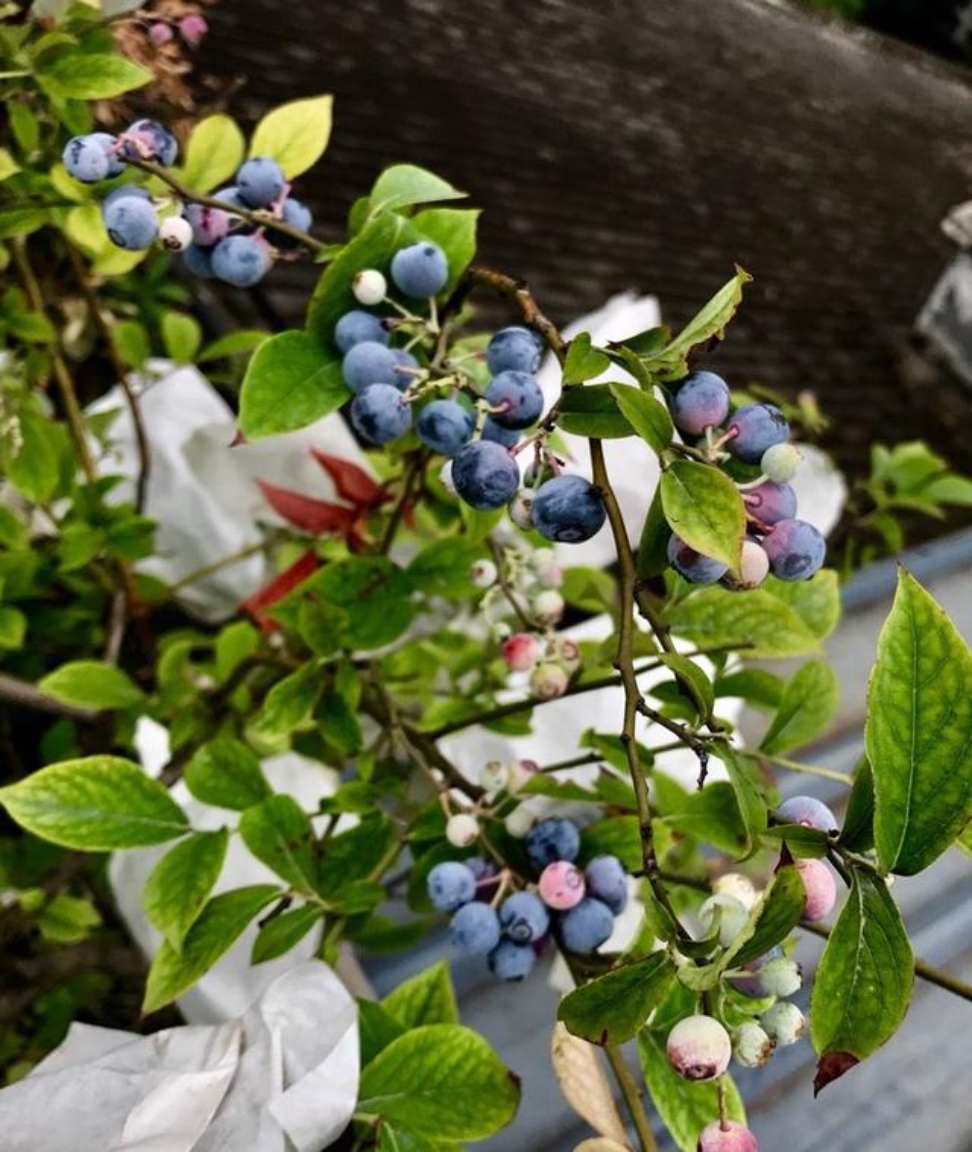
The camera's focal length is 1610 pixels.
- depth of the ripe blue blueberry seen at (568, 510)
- Roughly 334 mm from the viewpoint.
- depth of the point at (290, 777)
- Roughly 552 mm from the viewpoint.
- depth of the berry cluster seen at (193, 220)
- Roughly 409 mm from the viewpoint.
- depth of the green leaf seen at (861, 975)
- Roughly 316 mm from the viewpoint.
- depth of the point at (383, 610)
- Roughly 472 mm from the viewpoint.
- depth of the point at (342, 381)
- Roughly 389 mm from the viewpoint.
